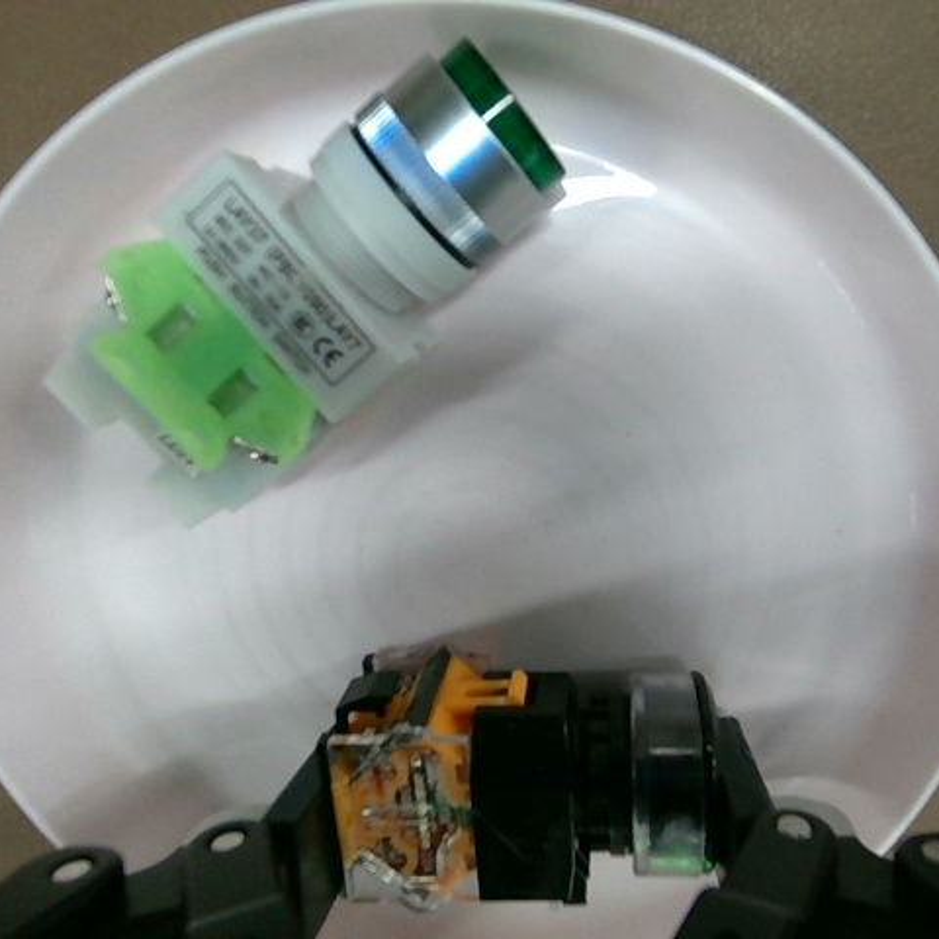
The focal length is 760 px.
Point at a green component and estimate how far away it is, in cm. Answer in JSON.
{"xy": [180, 353], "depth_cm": 10.6}
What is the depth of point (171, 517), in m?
0.140
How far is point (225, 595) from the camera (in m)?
0.145
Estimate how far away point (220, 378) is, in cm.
10.7
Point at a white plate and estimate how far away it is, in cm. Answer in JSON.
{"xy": [699, 439], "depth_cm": 13.7}
